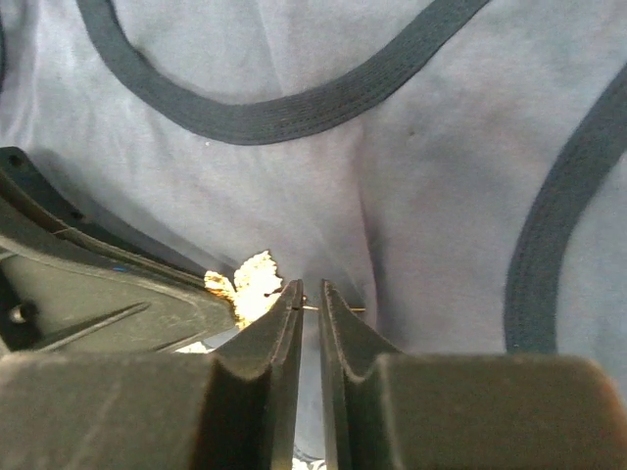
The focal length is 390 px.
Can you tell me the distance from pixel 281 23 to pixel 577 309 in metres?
0.149

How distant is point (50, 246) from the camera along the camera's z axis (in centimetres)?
14.1

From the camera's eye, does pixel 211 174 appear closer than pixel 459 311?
No

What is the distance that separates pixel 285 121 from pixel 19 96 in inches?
6.20

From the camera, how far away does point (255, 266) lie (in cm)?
16.8

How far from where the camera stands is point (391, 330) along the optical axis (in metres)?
0.154

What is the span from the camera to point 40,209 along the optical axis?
15.1 centimetres

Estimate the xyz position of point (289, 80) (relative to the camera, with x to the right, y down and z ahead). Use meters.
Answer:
(-0.010, -0.063, 0.152)

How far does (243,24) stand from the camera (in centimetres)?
15.5

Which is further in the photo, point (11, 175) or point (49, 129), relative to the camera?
point (49, 129)

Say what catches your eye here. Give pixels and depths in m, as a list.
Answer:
- small gold brooch (247,289): 0.166 m

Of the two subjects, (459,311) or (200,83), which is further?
(200,83)

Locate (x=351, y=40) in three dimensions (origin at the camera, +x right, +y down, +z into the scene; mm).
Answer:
(14, -73, 141)

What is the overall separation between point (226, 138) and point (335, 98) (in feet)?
0.167

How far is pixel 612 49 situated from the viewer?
4.22 inches

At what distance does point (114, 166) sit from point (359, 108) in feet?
0.414

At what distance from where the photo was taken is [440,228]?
5.51 inches

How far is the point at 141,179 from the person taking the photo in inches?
7.30
